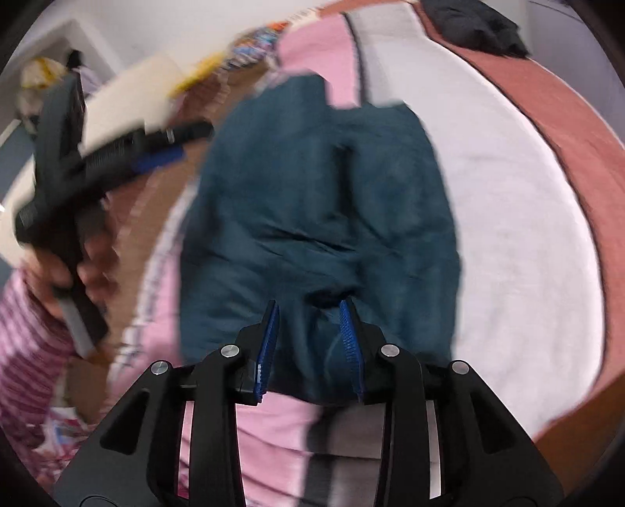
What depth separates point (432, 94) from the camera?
1.083 feet

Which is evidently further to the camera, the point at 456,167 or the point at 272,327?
the point at 456,167

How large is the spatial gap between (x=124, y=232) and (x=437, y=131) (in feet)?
2.651

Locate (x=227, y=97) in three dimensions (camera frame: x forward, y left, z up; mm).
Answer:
(890, 378, 697)

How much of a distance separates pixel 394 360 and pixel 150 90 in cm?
185.8

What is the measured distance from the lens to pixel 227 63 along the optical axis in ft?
3.096

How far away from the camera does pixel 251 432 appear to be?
23.0cm

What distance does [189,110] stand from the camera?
1012 millimetres

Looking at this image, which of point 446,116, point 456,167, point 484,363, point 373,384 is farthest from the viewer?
point 446,116

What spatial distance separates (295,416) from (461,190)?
1.024ft

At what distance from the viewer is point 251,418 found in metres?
0.237

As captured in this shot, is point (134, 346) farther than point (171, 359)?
Yes

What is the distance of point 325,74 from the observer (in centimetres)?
56.5

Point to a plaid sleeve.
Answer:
(27, 332)

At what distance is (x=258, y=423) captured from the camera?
0.231 meters

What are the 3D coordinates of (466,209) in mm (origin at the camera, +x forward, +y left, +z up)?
(213, -167, 42)

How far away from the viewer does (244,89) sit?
85.4 centimetres
